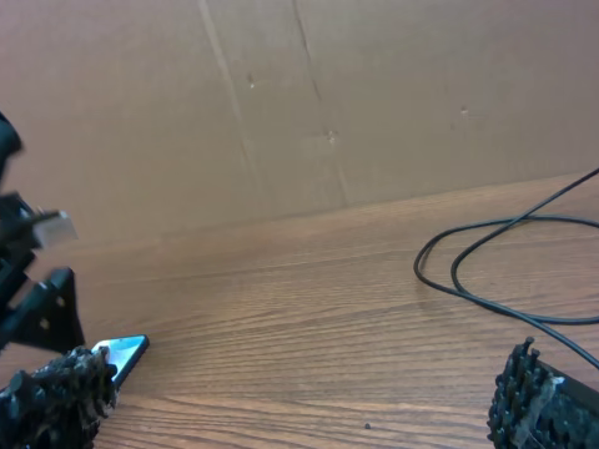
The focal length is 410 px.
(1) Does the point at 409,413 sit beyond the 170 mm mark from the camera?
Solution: Yes
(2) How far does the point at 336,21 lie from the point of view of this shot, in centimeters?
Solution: Roughly 54.1 cm.
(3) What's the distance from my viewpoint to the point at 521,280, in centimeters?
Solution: Around 37.8 cm.
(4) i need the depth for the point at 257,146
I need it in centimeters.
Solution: Its depth is about 66.1 cm.
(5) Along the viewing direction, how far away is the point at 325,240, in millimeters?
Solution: It's roughly 573 mm from the lens.
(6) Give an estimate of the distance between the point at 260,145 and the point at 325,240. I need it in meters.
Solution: ~0.199 m
